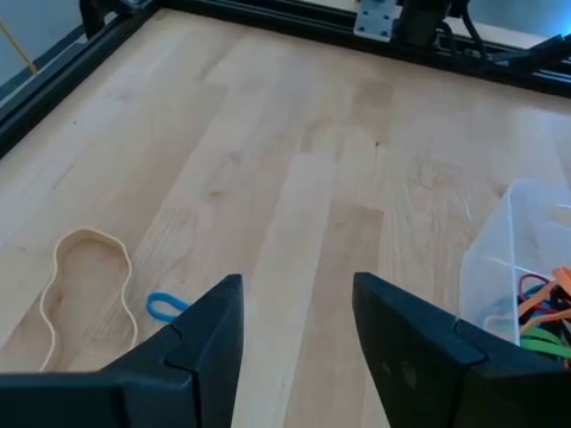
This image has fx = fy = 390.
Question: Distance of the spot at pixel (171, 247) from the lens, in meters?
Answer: 0.304

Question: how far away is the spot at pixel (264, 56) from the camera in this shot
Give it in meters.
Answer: 0.503

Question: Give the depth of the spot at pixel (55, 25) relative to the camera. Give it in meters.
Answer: 2.108

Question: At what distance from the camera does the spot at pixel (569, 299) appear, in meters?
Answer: 0.284

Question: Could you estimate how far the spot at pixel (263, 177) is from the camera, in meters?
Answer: 0.366

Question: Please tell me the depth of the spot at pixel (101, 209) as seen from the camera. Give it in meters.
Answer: 0.317

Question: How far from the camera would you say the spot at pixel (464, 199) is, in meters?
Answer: 0.384

